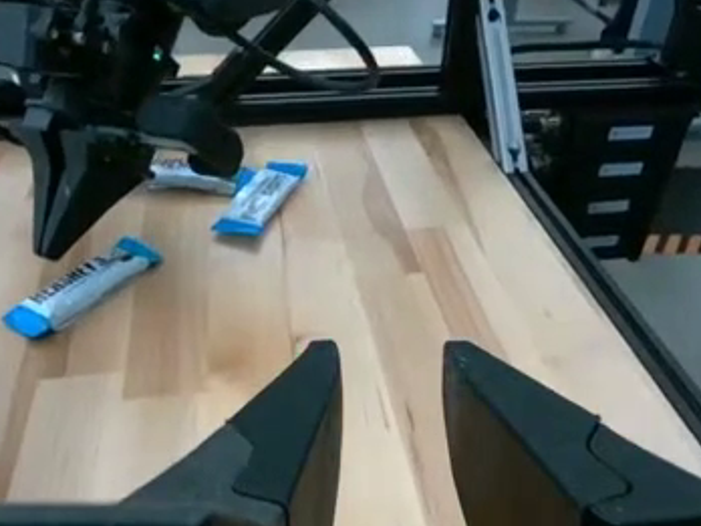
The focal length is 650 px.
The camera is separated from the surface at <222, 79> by 54 centimeters.
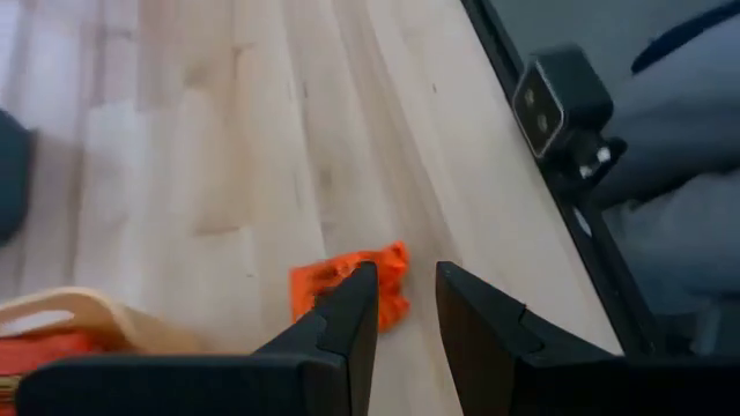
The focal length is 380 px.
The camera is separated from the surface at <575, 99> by 18 centimeters.
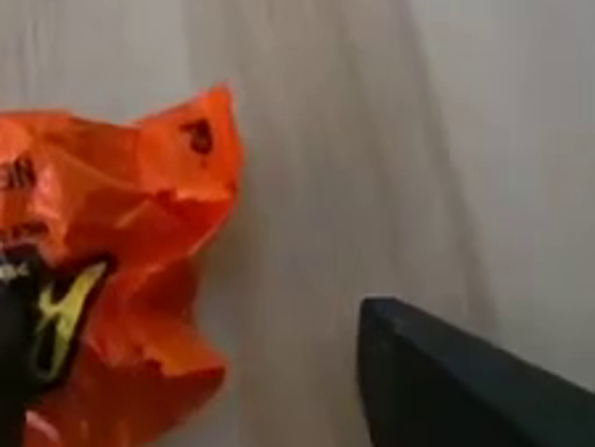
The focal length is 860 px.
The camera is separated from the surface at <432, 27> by 13 centimeters.
